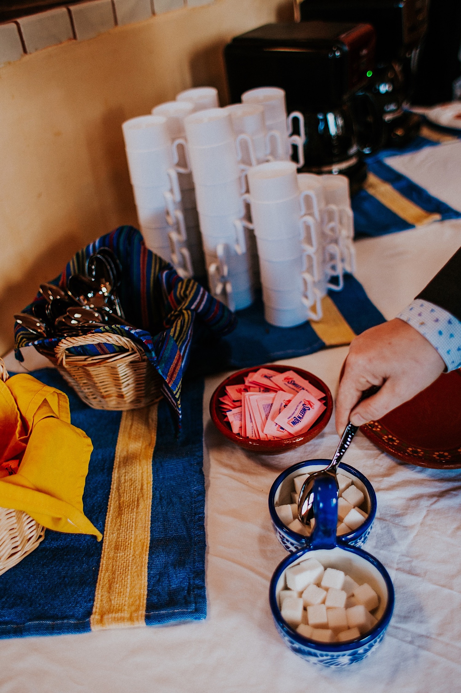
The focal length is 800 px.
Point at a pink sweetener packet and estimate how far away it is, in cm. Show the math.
Location: (299, 414)
Opposite edges: (282, 427), (317, 400)
Span in pixels = √((317 − 282)² + (427 − 400)²) = 44 px
Physical span ≈ 5.3 cm
Distance = focal length × physical span ÷ span in pixels = 800 × 5.3 ÷ 44 = 96.4 cm
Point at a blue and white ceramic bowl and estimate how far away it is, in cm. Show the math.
Location: (359, 574)
Opposite edges: (313, 662), (358, 549)
Span in pixels = √((358 − 313)² + (662 − 549)²) = 122 px
Physical span ≈ 11.1 cm
Distance = focal length × physical span ÷ span in pixels = 800 × 11.1 ÷ 122 = 72.8 cm
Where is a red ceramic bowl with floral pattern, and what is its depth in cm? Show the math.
Location: (269, 443)
Opposite edges: (210, 413), (331, 411)
Span in pixels = √((331 − 210)² + (413 − 411)²) = 121 px
Physical span ≈ 14.2 cm
Distance = focal length × physical span ÷ span in pixels = 800 × 14.2 ÷ 121 = 93.9 cm
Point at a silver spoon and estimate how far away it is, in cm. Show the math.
Location: (328, 470)
Opposite edges: (299, 518), (375, 387)
Span in pixels = √((375 − 299)² + (518 − 387)²) = 151 px
Physical span ≈ 15.5 cm
Distance = focal length × physical span ÷ span in pixels = 800 × 15.5 ÷ 151 = 82.1 cm
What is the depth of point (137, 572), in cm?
85.0
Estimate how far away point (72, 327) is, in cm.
98.8
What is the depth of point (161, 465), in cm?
96.4
